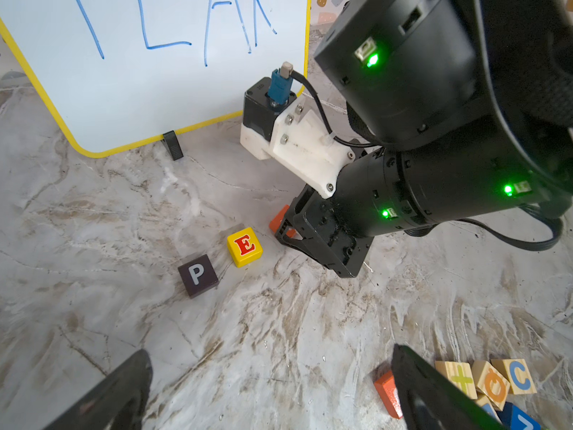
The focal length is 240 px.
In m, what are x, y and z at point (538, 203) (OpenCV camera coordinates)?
(0.112, -0.005, 0.114)

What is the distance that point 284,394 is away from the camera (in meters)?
0.212

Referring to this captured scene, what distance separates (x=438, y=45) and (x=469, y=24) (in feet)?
0.037

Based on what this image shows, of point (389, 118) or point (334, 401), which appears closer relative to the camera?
point (389, 118)

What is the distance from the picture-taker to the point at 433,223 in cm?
15.1

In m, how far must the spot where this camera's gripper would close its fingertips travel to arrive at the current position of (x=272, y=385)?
0.150

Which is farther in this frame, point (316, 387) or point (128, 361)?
point (316, 387)

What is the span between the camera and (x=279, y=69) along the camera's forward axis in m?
0.162

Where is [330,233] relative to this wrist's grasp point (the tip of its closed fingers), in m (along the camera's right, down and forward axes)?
(0.037, -0.040, 0.088)

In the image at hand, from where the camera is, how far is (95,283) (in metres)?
0.214

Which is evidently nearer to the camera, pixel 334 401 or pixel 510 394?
pixel 334 401

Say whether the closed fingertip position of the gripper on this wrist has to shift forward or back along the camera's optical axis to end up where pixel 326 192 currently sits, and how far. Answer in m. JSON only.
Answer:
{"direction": "forward", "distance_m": 0.085}

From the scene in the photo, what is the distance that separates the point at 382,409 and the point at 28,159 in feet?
1.424

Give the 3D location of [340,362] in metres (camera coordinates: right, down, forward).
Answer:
(0.052, 0.136, 0.236)

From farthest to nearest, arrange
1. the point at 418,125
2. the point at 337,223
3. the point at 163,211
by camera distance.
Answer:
the point at 163,211 → the point at 337,223 → the point at 418,125

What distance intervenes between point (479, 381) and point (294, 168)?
273 mm

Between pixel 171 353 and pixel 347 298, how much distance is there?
18.1cm

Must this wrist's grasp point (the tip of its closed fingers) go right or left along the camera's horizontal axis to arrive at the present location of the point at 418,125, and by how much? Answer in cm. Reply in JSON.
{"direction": "right", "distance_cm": 6.2}

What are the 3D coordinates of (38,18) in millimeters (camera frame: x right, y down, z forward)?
(-191, -142, 182)

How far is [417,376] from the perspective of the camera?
0.258 ft

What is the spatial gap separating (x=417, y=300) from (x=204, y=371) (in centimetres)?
24.0

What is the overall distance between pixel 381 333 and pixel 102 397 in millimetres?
257

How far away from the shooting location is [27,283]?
0.201 m

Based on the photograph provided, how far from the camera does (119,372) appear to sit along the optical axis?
0.249 ft

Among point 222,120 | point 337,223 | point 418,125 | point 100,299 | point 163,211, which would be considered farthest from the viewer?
point 222,120

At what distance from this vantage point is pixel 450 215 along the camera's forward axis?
13.8cm

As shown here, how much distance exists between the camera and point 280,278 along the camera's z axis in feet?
0.849
